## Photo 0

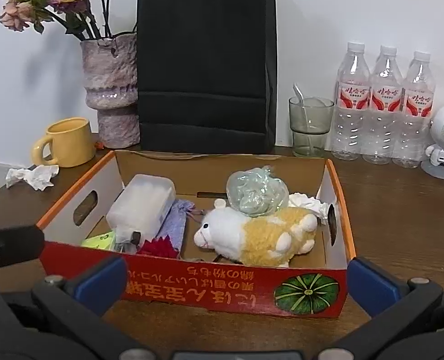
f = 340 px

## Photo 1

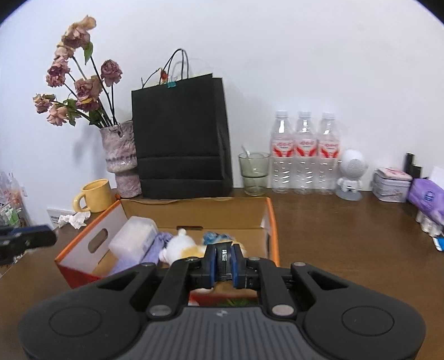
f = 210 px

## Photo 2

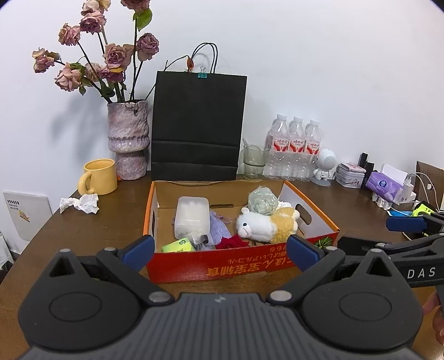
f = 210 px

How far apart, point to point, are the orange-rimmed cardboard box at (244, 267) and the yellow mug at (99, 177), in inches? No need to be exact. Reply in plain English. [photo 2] The distance separating the orange-rimmed cardboard box at (244, 267) and the yellow mug at (99, 177) is roughly 17 inches.
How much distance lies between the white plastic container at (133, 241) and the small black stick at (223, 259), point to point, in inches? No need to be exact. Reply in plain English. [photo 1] The straight-line distance between the white plastic container at (133, 241) and the small black stick at (223, 259) is 10 inches.
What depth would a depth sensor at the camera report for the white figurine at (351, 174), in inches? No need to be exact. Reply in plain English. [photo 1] The distance from the camera to the white figurine at (351, 174) is 19 inches.
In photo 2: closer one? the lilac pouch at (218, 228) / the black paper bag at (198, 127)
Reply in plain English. Of the two, the lilac pouch at (218, 228) and the black paper bag at (198, 127), the one nearest the camera is the lilac pouch.
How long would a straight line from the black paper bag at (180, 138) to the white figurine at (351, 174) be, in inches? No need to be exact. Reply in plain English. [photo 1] distance from the black paper bag at (180, 138) to the white figurine at (351, 174) is roughly 18 inches
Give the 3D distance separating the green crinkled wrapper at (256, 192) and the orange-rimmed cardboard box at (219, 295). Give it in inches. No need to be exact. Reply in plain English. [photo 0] Measured point to point, the green crinkled wrapper at (256, 192) and the orange-rimmed cardboard box at (219, 295) are 5 inches apart.
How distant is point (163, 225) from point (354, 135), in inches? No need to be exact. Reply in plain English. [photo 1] Point (354, 135) and point (163, 225) sit about 22 inches from each other.
